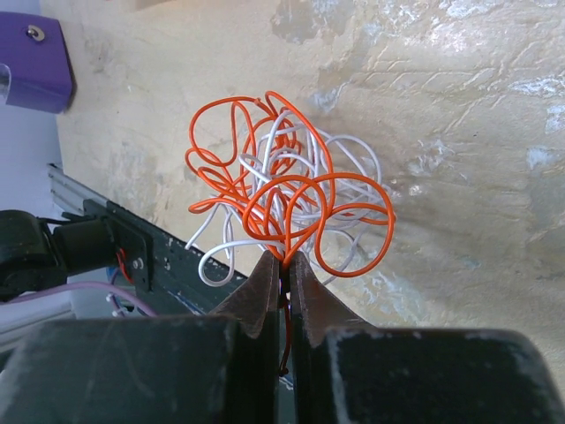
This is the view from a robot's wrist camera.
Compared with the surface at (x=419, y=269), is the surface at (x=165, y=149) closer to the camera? no
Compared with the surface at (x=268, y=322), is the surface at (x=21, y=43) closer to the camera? no
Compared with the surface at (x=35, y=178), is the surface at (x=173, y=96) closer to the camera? yes
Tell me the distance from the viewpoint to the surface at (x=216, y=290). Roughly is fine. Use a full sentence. Measured from the camera, the surface at (x=216, y=290) is 12 inches away.
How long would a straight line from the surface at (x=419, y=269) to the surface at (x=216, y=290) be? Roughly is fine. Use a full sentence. The 3D distance between the surface at (x=419, y=269) and the surface at (x=216, y=290) comes to 8 inches.
